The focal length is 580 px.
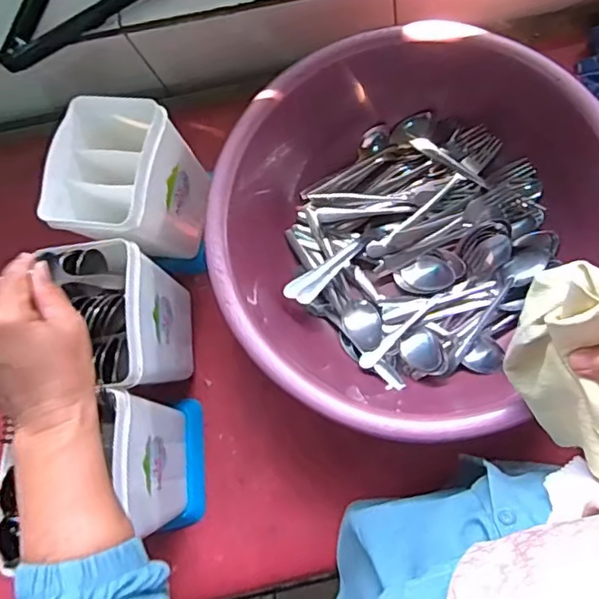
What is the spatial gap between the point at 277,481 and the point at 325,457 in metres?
0.054

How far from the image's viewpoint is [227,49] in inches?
27.87

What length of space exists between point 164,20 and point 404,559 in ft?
1.901

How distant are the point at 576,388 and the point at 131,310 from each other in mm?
359

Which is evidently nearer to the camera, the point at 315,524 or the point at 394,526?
the point at 394,526

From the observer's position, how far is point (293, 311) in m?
0.616

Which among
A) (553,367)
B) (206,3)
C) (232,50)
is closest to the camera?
(553,367)

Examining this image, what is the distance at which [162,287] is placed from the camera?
0.590 meters

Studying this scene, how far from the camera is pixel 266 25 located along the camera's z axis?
2.249ft

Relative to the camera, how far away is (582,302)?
364 millimetres

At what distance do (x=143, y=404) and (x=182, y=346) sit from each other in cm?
9.7

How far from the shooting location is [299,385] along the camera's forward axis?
50.8 cm

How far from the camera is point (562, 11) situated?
650mm

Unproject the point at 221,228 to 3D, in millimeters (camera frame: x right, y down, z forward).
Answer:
(-67, -69, 560)

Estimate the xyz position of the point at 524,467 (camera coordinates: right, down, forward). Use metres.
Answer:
(0.211, 0.154, 0.528)

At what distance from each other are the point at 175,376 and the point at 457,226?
327 millimetres

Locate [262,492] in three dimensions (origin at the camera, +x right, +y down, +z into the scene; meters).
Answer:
(-0.029, 0.190, 0.625)

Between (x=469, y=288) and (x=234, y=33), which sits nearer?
(x=469, y=288)

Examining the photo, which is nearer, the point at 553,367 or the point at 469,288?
the point at 553,367

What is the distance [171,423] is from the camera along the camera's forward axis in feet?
2.014

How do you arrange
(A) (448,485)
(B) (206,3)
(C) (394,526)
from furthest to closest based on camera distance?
1. (B) (206,3)
2. (A) (448,485)
3. (C) (394,526)

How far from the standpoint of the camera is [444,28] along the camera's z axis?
1.796 feet

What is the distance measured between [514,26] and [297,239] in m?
0.397
